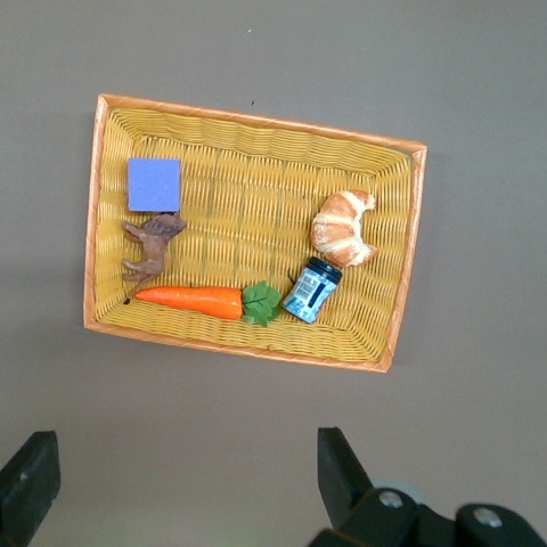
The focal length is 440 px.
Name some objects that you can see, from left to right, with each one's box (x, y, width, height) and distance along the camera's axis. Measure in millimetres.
1. yellow wicker basket: [83, 95, 343, 277]; 582 mm
2. blue square block: [128, 158, 52, 54]; 518 mm
3. orange toy carrot: [134, 281, 146, 45]; 571 mm
4. blue jar: [281, 258, 61, 66]; 558 mm
5. croissant: [311, 190, 67, 77]; 547 mm

